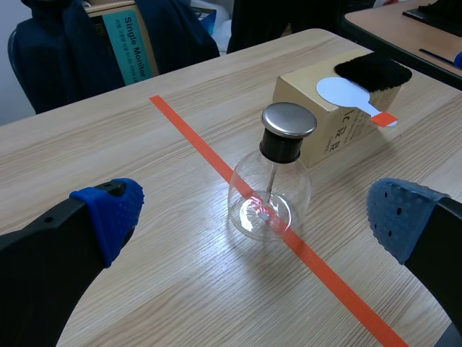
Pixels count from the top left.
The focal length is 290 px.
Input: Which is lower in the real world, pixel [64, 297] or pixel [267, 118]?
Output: Pixel [267, 118].
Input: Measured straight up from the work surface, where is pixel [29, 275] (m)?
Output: Around 0.242 meters.
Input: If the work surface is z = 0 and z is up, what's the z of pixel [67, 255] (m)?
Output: Around 0.235 meters.
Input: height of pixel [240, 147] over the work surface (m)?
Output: Around 0.000 meters.
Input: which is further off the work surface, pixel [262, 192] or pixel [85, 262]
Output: Pixel [85, 262].
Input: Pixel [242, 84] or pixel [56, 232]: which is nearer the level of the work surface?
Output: Pixel [242, 84].
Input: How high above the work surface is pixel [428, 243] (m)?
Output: Around 0.233 meters.
